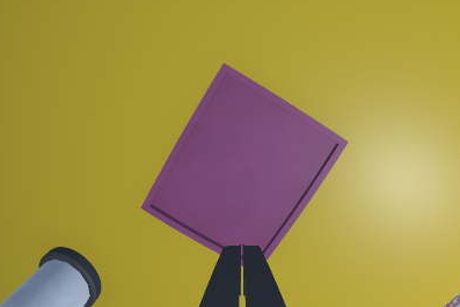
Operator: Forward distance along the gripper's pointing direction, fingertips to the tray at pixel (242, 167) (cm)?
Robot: about 17.3cm
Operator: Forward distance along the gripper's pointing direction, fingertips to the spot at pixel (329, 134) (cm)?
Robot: about 16.5cm
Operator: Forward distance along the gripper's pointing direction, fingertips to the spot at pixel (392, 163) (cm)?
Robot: about 17.3cm
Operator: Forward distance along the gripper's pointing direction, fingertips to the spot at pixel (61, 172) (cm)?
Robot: about 18.0cm
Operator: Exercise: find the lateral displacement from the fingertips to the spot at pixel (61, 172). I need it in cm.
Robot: left: 21.0cm
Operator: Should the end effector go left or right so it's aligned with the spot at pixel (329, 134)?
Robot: right
